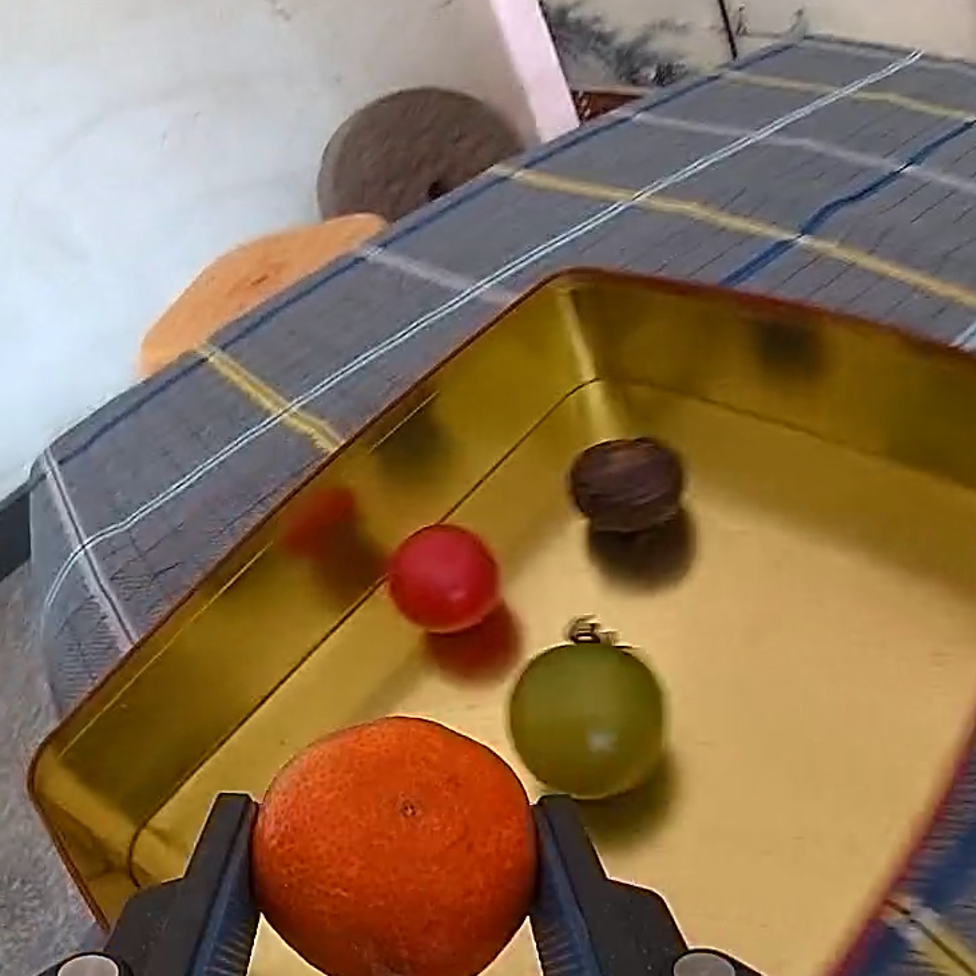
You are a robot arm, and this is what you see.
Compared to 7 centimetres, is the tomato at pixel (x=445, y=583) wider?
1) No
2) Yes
1)
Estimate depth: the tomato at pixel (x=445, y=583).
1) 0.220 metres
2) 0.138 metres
1)
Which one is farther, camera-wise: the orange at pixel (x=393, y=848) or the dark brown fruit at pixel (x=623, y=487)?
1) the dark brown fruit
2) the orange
1)
